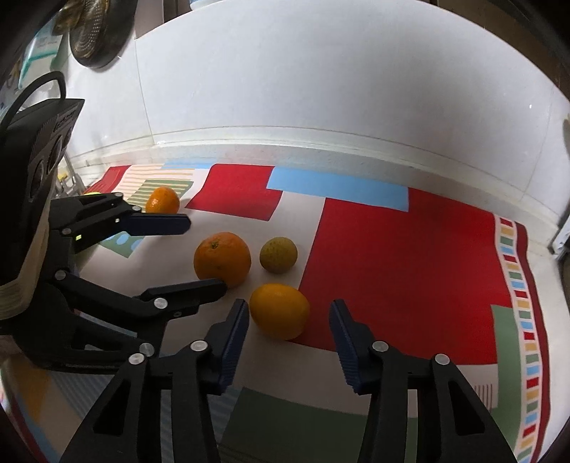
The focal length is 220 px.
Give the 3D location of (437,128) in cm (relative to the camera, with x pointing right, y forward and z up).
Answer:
(16.6, 17.7, 12.9)

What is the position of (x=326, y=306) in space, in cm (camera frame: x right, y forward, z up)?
(2.6, 14.6, -4.2)

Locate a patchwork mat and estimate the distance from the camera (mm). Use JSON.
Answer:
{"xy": [392, 249], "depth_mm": 174}

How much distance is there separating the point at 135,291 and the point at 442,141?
34.9 cm

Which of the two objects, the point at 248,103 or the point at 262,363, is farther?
the point at 248,103

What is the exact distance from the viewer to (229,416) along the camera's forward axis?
95mm

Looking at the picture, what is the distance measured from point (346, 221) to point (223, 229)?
0.117 m

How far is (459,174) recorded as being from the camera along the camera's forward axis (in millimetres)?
193

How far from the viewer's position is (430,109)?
0.165 meters

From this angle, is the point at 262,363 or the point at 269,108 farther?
the point at 269,108

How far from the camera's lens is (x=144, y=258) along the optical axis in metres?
0.179

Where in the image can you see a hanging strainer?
[96, 32]

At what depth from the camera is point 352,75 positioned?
0.170 m

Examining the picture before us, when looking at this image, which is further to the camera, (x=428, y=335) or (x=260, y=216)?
(x=260, y=216)

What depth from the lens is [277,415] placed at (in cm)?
9.6

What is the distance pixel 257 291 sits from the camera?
0.129m

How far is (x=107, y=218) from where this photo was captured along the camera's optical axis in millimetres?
112

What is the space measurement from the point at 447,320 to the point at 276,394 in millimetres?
133

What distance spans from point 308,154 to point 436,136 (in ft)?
0.507
